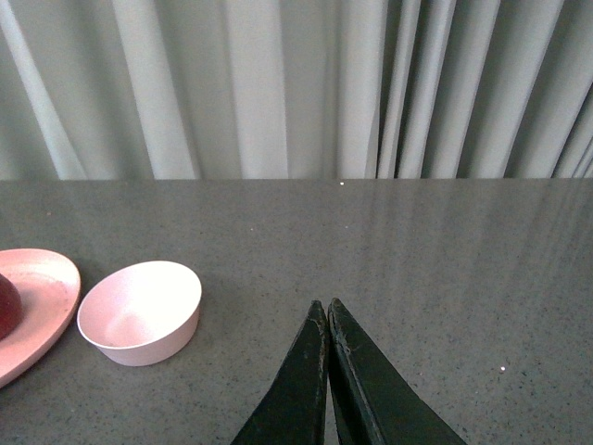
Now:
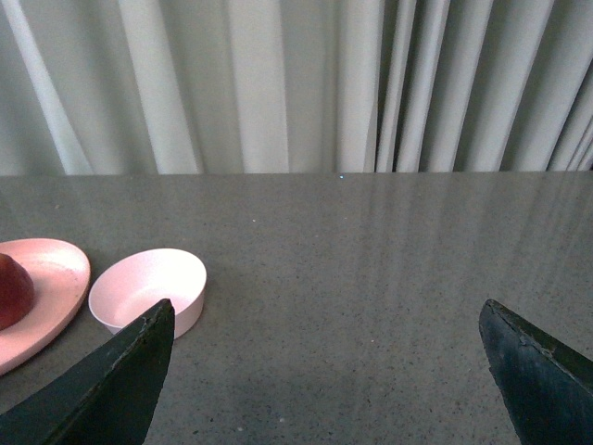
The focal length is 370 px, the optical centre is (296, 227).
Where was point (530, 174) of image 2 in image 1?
[535, 181]
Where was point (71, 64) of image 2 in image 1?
[64, 66]
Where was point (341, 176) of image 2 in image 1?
[341, 183]
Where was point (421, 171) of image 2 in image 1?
[423, 178]
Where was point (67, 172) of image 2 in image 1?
[60, 177]
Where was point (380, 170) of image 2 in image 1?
[381, 176]
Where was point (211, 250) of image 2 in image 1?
[207, 261]
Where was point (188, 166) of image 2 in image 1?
[184, 171]
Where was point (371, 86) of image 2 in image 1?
[373, 91]
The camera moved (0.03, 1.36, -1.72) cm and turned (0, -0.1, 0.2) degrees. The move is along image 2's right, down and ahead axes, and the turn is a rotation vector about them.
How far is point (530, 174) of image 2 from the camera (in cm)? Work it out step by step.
In image 1: (535, 181)
Lens distortion: small
Without the rotation = (535, 181) rotated by (0, 0.1, -0.2) degrees = (536, 180)
Shift in x = 536 − 530 = 6 px, too small to triangulate
Depth ≈ 72.3 cm
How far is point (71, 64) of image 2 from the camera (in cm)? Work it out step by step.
In image 1: (64, 66)
Lens distortion: small
Without the rotation = (64, 66) rotated by (0, 0.1, -0.2) degrees = (64, 67)
Shift in x = 64 − 71 = -7 px, too small to triangulate
Depth ≈ 60.0 cm
